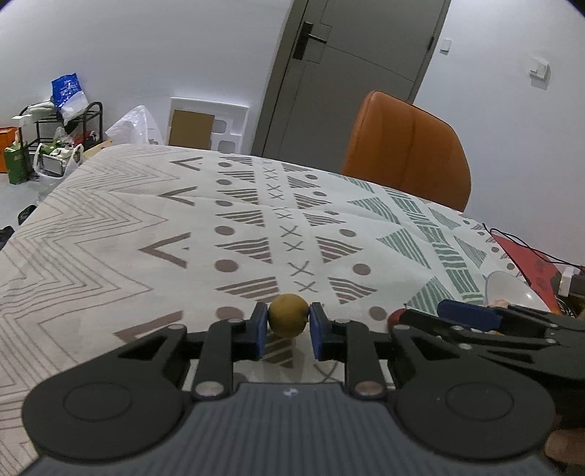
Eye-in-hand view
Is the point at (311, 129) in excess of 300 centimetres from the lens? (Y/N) N
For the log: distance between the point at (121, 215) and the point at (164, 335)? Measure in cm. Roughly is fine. 19 centimetres
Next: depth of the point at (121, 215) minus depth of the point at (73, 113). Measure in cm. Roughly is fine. -81 centimetres
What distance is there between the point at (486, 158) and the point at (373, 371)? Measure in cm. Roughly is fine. 128 centimetres
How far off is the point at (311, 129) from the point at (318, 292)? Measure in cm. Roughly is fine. 150 centimetres
